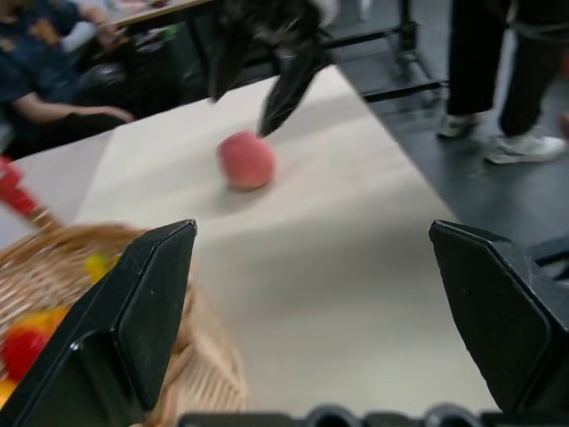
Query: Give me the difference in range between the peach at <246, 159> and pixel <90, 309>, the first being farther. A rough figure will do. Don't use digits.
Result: three hundred five millimetres
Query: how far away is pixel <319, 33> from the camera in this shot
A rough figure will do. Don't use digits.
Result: two hundred fifty-two millimetres
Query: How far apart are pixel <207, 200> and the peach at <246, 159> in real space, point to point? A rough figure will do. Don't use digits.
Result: seventy-nine millimetres
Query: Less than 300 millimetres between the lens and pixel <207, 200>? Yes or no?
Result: no
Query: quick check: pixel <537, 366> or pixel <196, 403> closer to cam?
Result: pixel <537, 366>
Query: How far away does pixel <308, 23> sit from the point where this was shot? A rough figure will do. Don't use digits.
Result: two hundred forty-seven millimetres
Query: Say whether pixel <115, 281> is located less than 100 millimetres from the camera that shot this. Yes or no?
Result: yes
